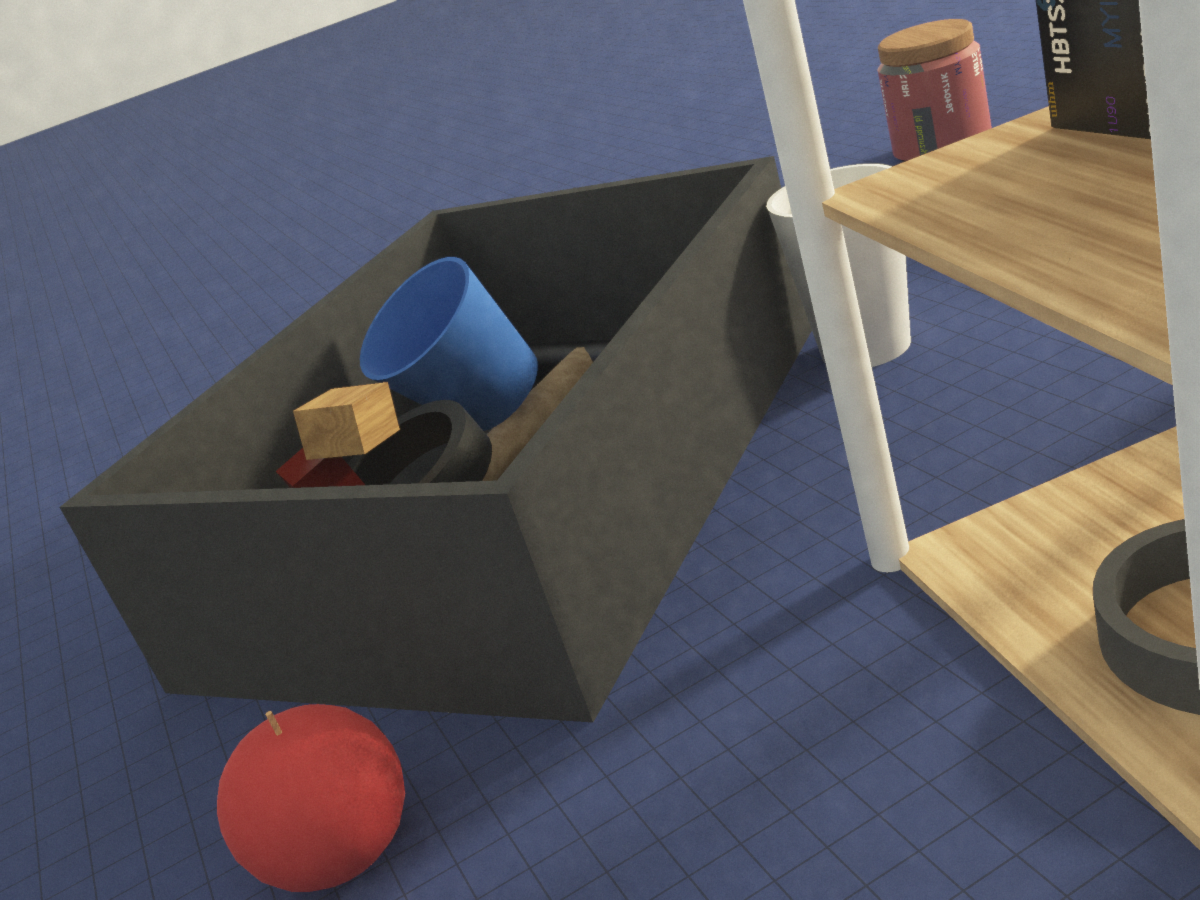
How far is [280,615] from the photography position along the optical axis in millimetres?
597

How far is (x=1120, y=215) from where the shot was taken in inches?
16.10

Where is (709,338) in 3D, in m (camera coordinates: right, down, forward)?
(0.059, -0.060, 0.683)

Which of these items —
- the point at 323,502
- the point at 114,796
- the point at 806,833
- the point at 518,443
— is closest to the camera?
the point at 806,833

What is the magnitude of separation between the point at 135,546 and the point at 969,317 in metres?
0.505

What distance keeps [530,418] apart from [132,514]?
10.38 inches

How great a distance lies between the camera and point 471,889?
1.592 feet

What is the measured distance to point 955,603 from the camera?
54.1 centimetres

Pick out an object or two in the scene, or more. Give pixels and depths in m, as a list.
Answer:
- block [346,421]: 0.645 m

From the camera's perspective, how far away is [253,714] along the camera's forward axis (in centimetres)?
63.2

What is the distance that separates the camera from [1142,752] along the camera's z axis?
44.2cm

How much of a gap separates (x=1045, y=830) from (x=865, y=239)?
38.2cm

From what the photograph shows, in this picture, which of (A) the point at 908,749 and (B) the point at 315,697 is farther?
(B) the point at 315,697

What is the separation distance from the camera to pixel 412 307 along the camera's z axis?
0.797 metres

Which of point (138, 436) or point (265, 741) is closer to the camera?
point (265, 741)

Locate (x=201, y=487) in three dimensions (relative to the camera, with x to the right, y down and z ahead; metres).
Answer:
(-0.218, 0.020, 0.689)

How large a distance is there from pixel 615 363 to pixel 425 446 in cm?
18.2

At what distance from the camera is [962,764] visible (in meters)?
0.469
